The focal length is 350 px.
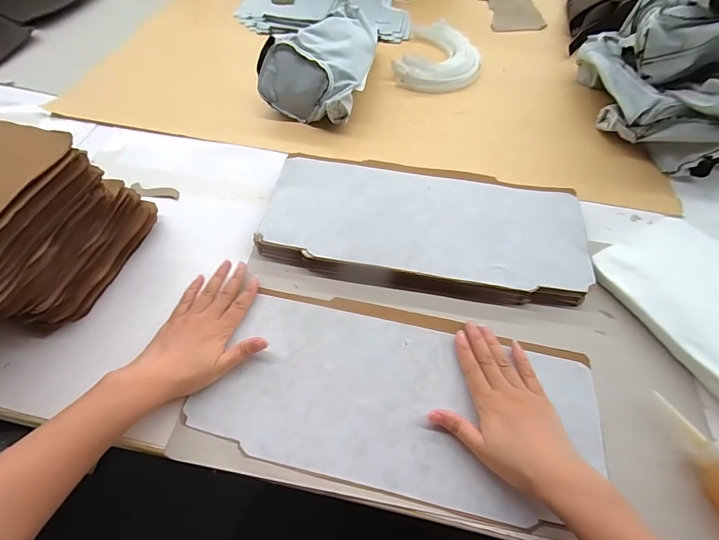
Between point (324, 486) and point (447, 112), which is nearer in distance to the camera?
point (324, 486)

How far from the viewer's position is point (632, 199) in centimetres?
54.8

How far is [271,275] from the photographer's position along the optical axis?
461 mm

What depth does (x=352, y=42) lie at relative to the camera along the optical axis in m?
0.609

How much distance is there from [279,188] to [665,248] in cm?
53.7

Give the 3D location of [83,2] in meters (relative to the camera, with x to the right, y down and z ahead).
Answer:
(-0.658, -0.637, 0.832)

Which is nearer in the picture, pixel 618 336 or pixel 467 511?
pixel 467 511

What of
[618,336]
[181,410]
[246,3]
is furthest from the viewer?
[246,3]

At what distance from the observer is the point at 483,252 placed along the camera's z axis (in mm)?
453

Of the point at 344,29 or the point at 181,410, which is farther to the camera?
the point at 344,29

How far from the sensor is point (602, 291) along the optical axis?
17.36 inches

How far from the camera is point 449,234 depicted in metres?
0.471

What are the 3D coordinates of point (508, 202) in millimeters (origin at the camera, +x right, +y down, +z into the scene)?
(207, -94, 487)

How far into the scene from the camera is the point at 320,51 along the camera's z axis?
1.914 feet

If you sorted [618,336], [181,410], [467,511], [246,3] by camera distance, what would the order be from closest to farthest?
[467,511] < [181,410] < [618,336] < [246,3]

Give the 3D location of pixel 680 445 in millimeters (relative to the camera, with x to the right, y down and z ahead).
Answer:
(318, 174, 346)

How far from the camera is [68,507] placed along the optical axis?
0.882 metres

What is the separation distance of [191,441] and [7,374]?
226 mm

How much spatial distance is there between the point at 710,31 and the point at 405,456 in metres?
0.684

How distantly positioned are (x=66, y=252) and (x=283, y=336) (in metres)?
0.253

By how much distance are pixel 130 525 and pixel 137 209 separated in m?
0.979

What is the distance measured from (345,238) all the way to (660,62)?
22.00 inches

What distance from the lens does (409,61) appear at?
673 mm
